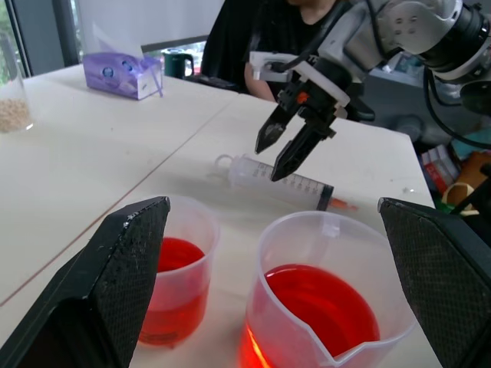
What width must the gripper clear to close on the purple tissue box? (in meters) Roughly is fine.
Around 0.08m
